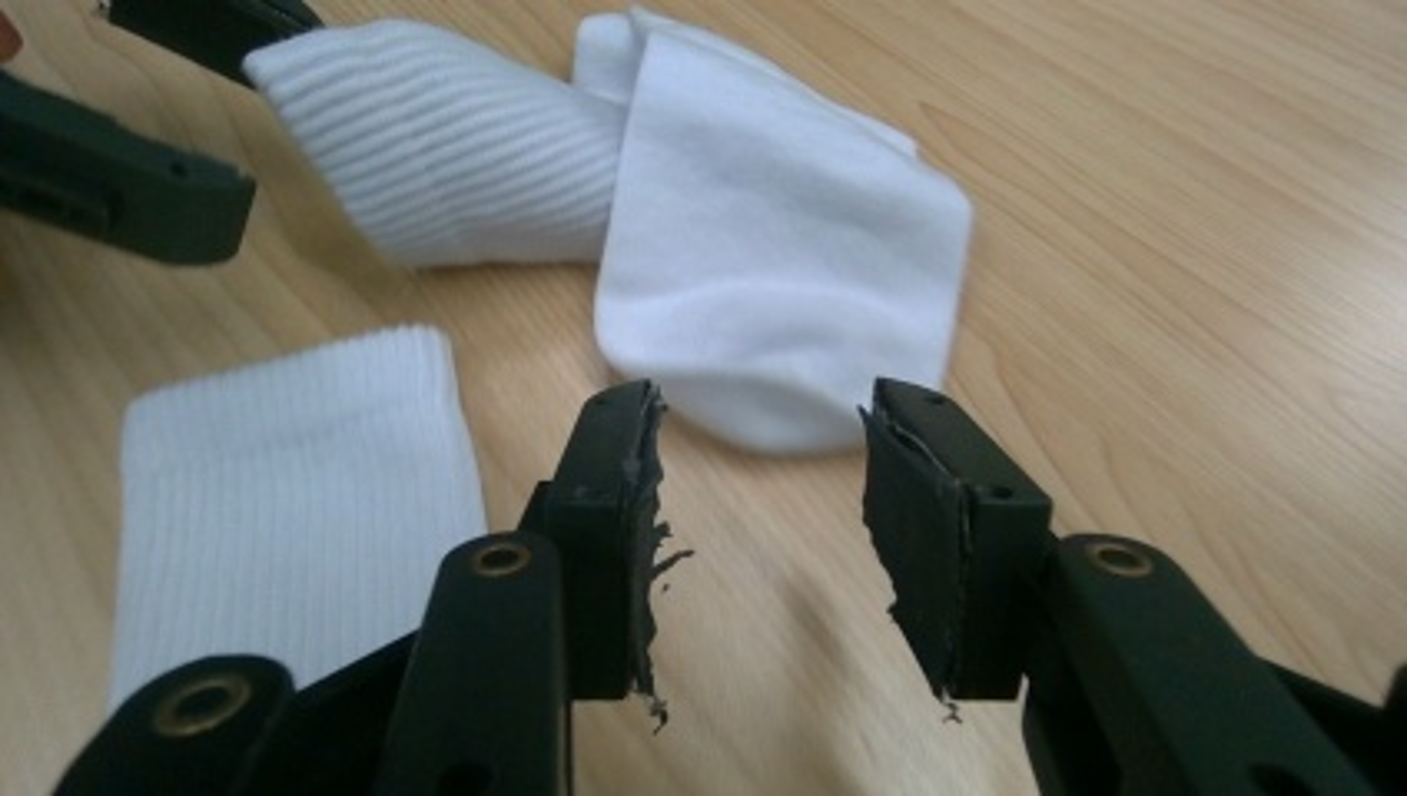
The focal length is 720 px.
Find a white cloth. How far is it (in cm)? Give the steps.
Location: (300, 472)
Endpoints: (122, 559), (475, 478)
Apparent size = √((475 - 122)² + (559 - 478)²) = 362 px
Physical size ≈ 7.1 cm
Depth = focal length × physical size / apparent size = 720 × 7.1 / 362 = 14.1 cm
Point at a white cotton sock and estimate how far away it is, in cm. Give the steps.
Location: (462, 147)
Endpoints: (300, 142), (618, 142)
Apparent size = 618 - 300 = 318 px
Physical size ≈ 6.7 cm
Depth = focal length × physical size / apparent size = 720 × 6.7 / 318 = 15.2 cm
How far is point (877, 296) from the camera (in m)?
0.163
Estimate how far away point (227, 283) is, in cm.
18.5
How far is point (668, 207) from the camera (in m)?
0.161
